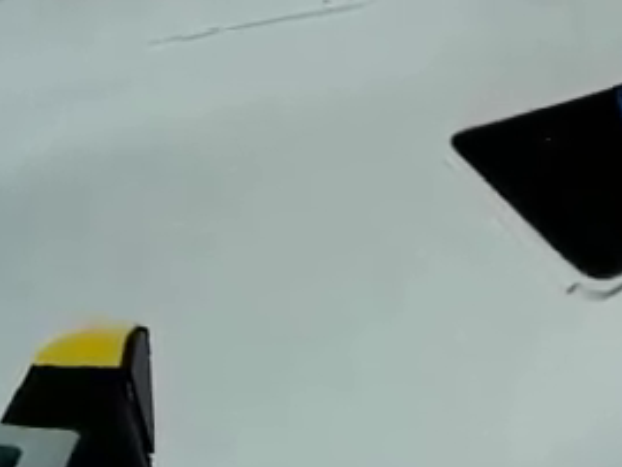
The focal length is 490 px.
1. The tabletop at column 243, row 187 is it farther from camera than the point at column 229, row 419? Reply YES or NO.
YES
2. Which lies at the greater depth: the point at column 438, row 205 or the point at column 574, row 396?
the point at column 438, row 205
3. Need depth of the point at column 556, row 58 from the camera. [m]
about 0.436m
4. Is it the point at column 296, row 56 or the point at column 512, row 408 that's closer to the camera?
the point at column 512, row 408
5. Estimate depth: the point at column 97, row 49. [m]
about 0.625m
